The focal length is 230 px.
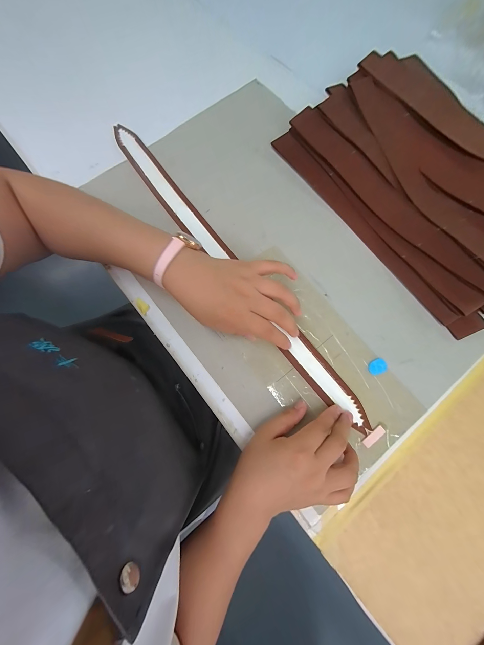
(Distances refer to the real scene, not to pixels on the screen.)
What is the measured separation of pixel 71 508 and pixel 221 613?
0.243m

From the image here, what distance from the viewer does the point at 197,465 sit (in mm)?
273

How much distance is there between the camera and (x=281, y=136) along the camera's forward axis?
355mm

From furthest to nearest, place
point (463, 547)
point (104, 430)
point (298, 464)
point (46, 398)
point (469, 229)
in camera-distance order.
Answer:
point (469, 229), point (463, 547), point (298, 464), point (104, 430), point (46, 398)

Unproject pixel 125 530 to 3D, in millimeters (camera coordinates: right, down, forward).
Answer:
(-84, 150, 164)

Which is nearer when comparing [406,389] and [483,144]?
[406,389]

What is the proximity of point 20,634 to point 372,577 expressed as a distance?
0.301 m

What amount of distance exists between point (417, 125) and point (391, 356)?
0.343 metres

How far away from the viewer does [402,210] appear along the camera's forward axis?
31.3cm

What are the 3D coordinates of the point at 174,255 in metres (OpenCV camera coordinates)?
(-0.069, -0.068, 0.232)

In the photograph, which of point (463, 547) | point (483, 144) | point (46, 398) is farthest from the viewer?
point (483, 144)

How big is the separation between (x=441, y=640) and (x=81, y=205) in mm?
579

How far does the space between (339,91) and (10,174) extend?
438 mm

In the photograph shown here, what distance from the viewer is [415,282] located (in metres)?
0.300

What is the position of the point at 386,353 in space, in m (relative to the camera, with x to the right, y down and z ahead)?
(0.184, 0.039, 0.290)

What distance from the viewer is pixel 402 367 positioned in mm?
285

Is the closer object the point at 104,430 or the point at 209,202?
the point at 104,430

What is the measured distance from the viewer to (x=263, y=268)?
0.825 ft

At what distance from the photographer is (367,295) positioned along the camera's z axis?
0.983 ft

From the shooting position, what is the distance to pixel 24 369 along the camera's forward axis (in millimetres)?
163

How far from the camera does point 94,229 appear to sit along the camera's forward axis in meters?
0.247

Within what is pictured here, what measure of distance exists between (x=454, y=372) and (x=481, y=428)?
0.220 feet
